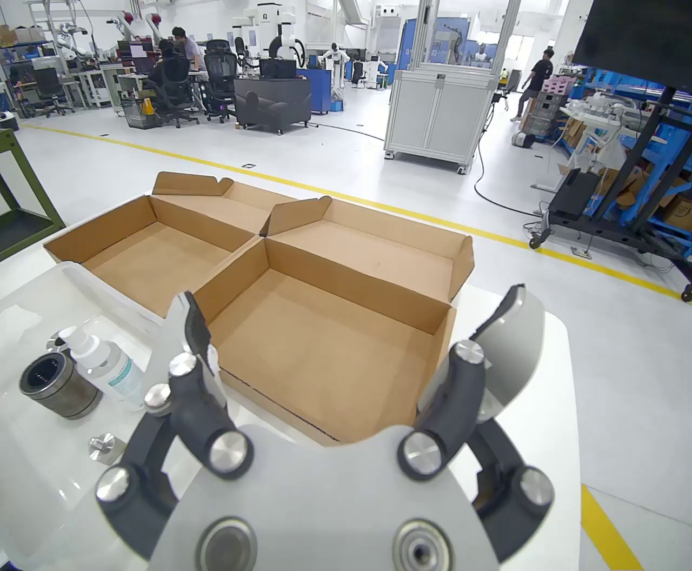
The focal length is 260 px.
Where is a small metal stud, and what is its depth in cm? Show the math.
Location: (104, 446)
Opposite edges: (97, 460), (112, 435)
Apparent span = √((112 - 97)² + (460 - 435)²) = 29 px
Real span ≈ 2.5 cm
Distance from the camera = focal length × real span / apparent span = 260 × 2.5 / 29 = 22.4 cm
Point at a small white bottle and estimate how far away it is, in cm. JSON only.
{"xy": [101, 364], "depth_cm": 24.0}
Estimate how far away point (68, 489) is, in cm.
23.3
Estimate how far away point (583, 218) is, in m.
1.708
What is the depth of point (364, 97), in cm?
559.6
